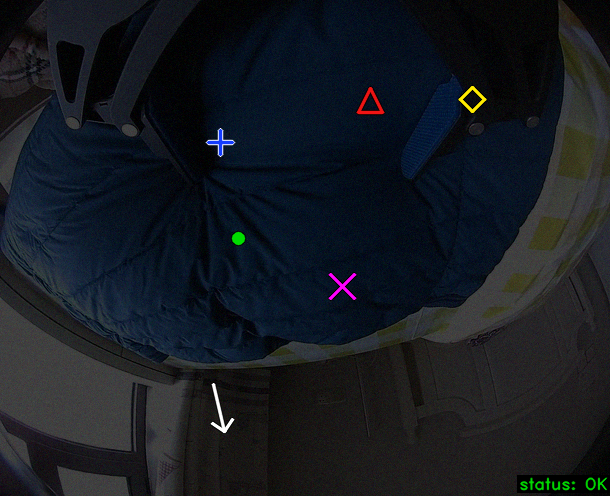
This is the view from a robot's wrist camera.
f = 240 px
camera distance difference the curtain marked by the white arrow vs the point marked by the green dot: 556 millimeters
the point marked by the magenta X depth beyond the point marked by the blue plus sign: 33 millimeters
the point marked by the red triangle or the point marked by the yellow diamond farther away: the point marked by the red triangle
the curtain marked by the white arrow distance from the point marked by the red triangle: 1058 millimeters
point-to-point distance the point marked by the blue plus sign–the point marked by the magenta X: 98 millimeters
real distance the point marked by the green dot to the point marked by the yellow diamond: 117 millimeters
